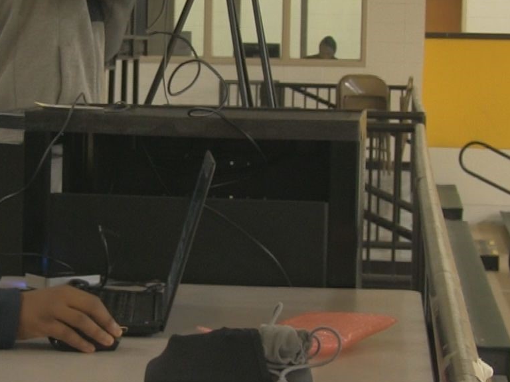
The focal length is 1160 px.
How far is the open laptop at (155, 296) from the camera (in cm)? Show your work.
Opposite edges: (207, 151), (148, 336)
Physical span: about 26.7 cm
Apparent span = sqrt((207 - 148)^2 + (336 - 151)^2) = 194 px
Depth = focal length * physical span / apparent span = 1160 * 26.7 / 194 = 159.6 cm
